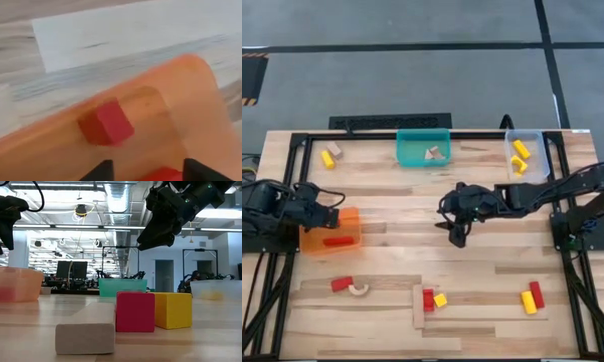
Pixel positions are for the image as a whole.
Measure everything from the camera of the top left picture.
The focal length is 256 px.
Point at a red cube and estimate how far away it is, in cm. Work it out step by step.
Position in the image: (105, 124)
Endpoints: (95, 108), (116, 145)
Size in pixels = sqrt((116 - 95)**2 + (145 - 108)**2) = 43 px
Physical size ~ 3.0 cm
Depth = focal length * physical size / size in pixels = 256 * 3.0 / 43 = 17.9 cm
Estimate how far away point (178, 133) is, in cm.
23.8
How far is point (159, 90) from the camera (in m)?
0.23
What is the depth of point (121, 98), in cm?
22.1
